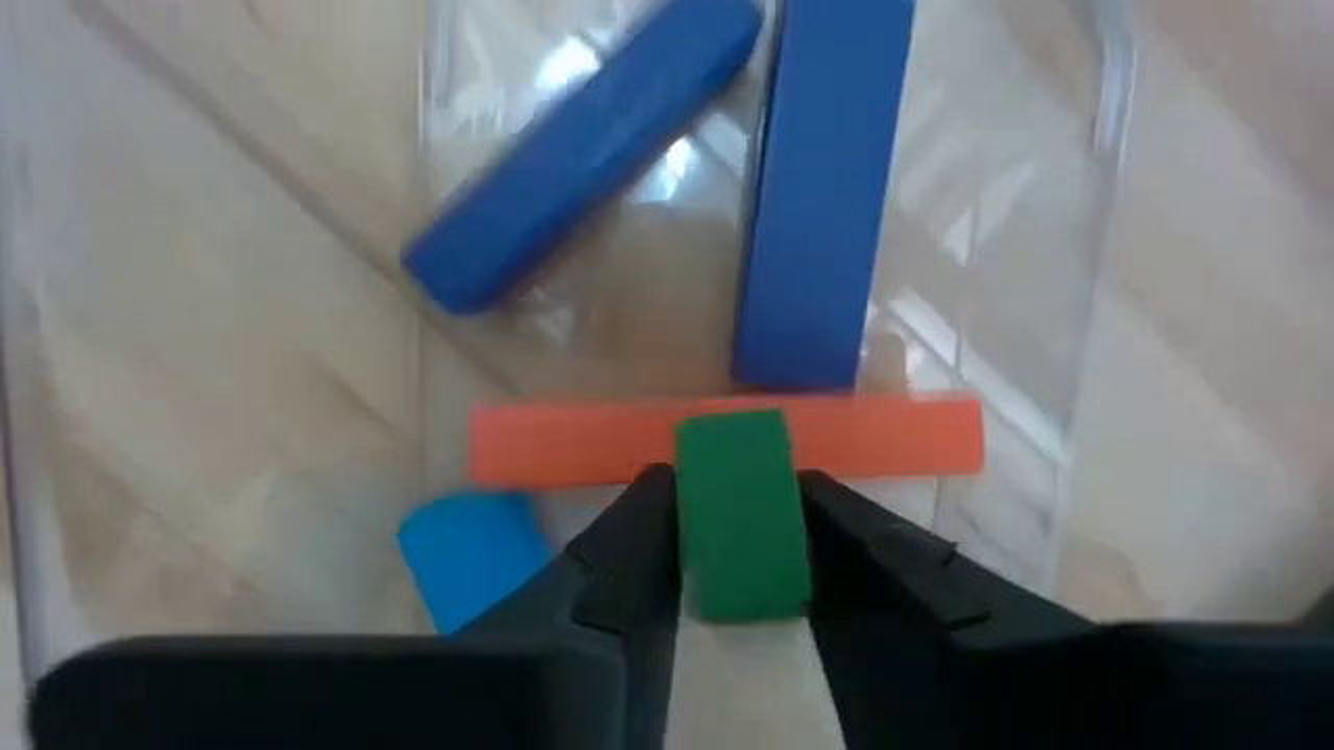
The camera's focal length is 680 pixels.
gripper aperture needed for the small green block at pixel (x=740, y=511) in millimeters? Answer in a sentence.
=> Edge to edge, the small green block at pixel (x=740, y=511) spans 15 millimetres.
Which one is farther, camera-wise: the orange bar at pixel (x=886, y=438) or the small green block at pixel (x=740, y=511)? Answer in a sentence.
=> For the orange bar at pixel (x=886, y=438) versus the small green block at pixel (x=740, y=511), the deeper object is the orange bar.
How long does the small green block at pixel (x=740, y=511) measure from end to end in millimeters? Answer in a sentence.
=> Measured along its longest side, the small green block at pixel (x=740, y=511) is about 25 millimetres.
